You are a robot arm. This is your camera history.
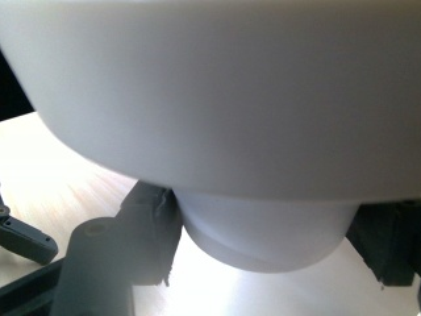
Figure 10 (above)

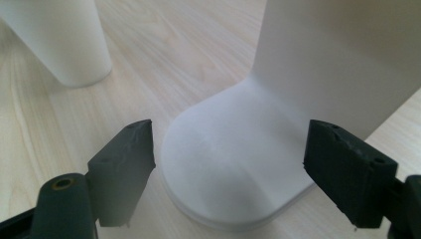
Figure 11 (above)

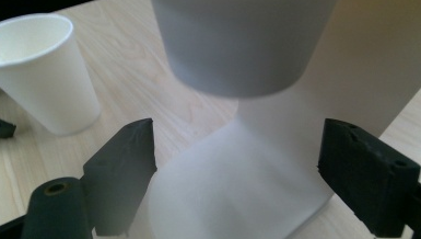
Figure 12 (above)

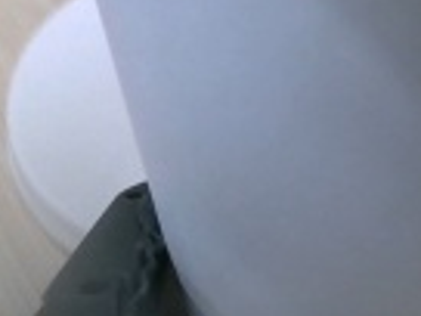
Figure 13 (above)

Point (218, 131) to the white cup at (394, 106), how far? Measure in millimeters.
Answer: 15mm.
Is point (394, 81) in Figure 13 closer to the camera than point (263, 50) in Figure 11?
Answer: Yep.
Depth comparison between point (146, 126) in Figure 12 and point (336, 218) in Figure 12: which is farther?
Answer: Point (336, 218) in Figure 12.
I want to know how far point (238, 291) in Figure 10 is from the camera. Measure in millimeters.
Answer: 188mm.
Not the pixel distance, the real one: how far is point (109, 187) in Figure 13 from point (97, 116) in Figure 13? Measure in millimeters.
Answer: 21mm.
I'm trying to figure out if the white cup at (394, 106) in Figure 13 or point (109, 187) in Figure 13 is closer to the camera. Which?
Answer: The white cup at (394, 106) in Figure 13.
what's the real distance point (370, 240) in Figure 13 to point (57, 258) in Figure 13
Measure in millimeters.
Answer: 103mm.
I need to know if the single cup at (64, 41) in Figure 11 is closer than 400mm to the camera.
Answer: Yep.
